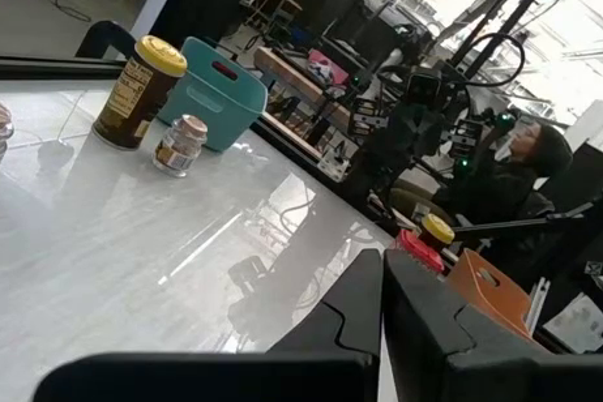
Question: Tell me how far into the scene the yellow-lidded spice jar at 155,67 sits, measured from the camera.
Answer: 40.2 cm.

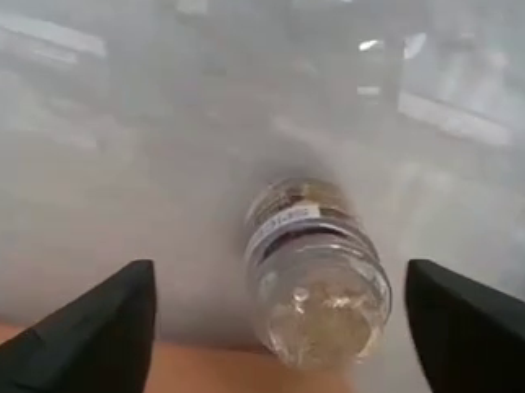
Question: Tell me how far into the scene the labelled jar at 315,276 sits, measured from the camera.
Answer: 13.7 cm.

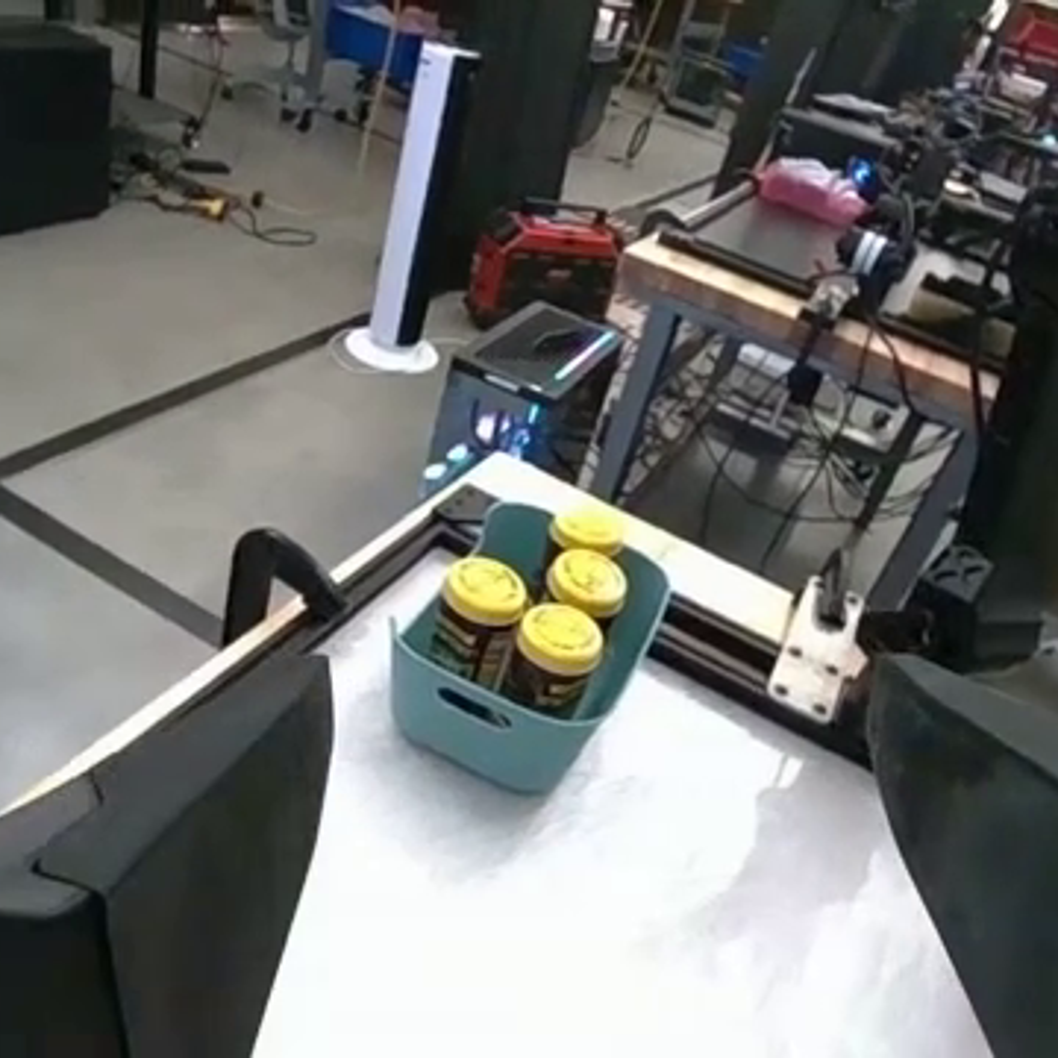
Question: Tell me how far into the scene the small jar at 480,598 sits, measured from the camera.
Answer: 55.4 cm.

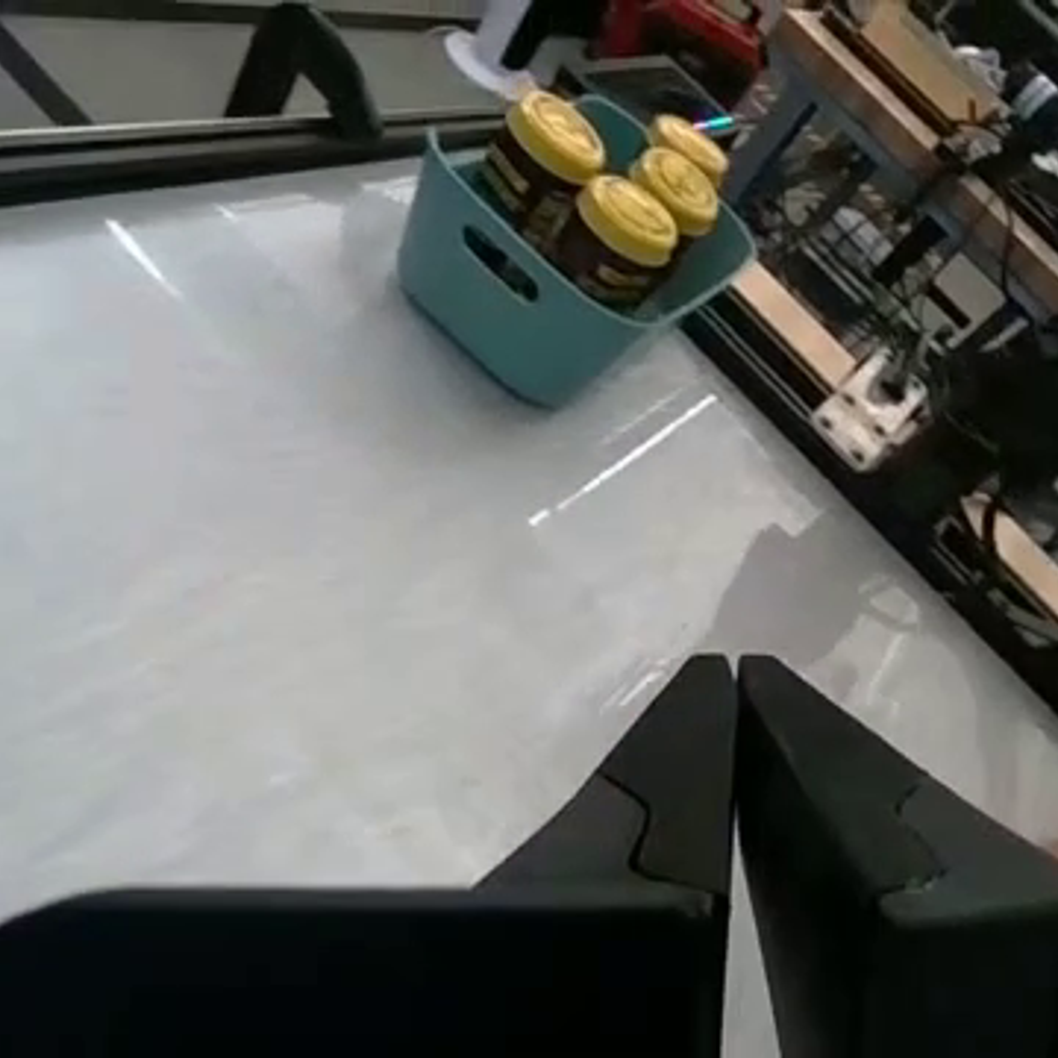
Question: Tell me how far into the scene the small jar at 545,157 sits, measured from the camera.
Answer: 44.0 cm.

